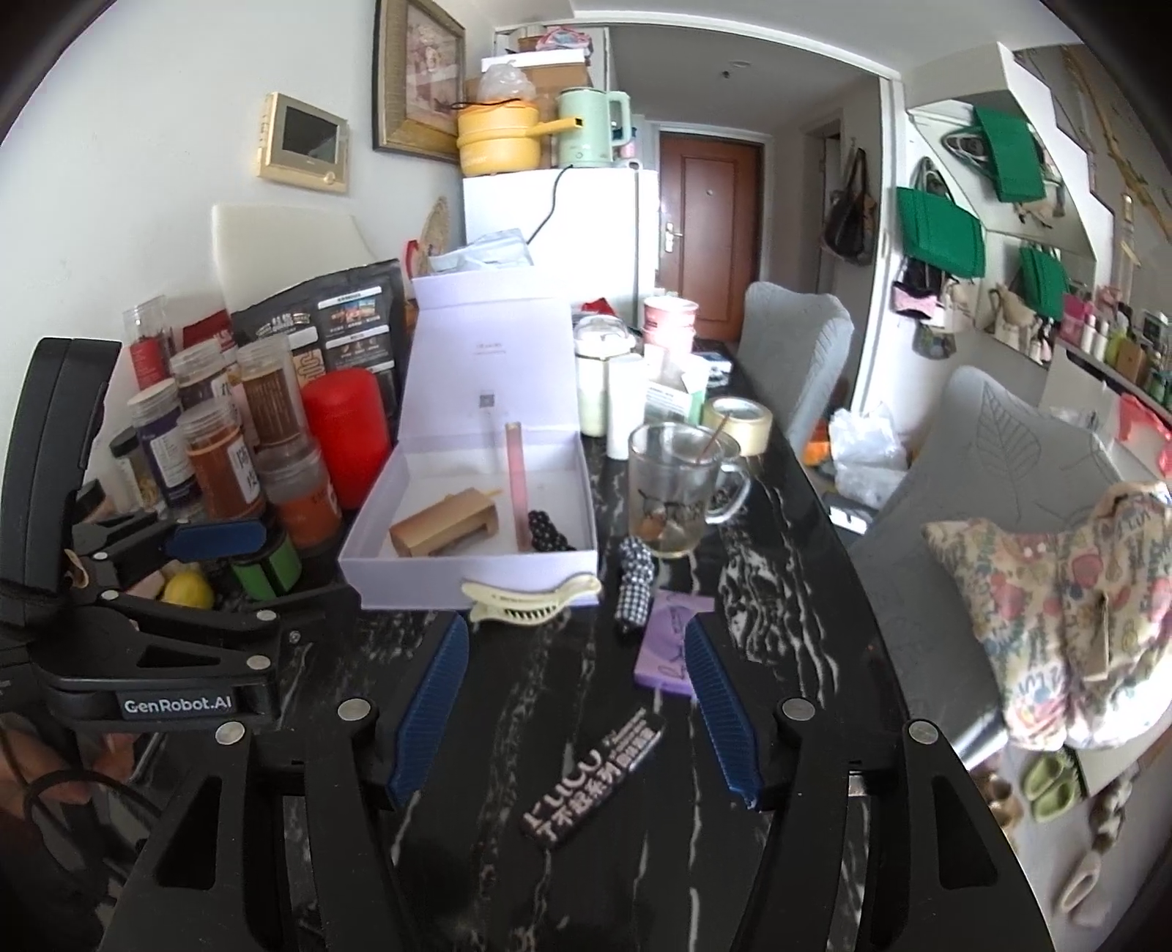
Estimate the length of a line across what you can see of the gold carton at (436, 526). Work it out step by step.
True span ~ 10.8 cm
Edge pixels: (391, 542), (495, 507)
Span in the image = sqrt((495 - 391)**2 + (542 - 507)**2) = 110 px
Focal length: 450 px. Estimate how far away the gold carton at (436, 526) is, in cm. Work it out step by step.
Distance from the camera = focal length * true span / span in the image = 450 * 10.8 / 110 = 44.2 cm
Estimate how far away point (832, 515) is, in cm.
148.9
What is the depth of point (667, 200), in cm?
322.2
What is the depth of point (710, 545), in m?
0.44
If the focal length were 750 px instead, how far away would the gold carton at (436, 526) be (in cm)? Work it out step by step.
Distance from the camera = focal length * true span / span in the image = 750 * 10.8 / 110 = 73.6 cm
